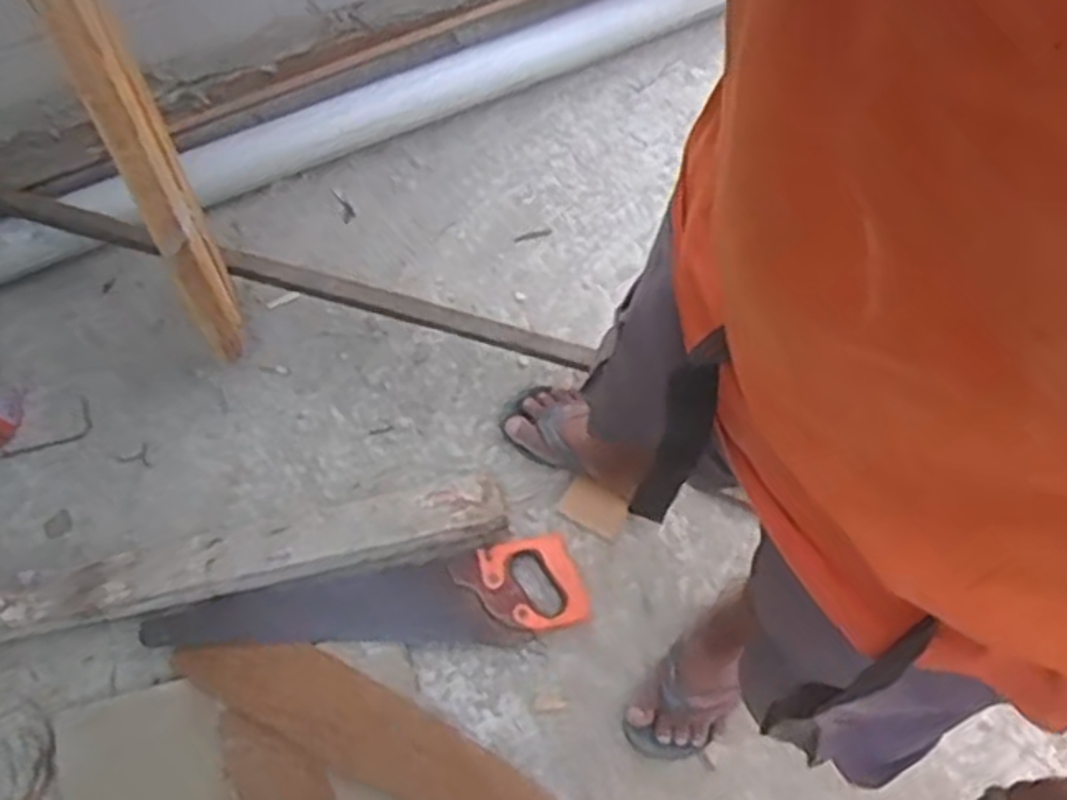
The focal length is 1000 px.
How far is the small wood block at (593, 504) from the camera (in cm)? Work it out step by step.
Opposite edges: (566, 489), (626, 520)
True span ~ 8.2 cm
Apparent span = sqrt((626 - 566)**2 + (520 - 489)**2) = 68 px
Distance = focal length * true span / apparent span = 1000 * 8.2 / 68 = 120.6 cm
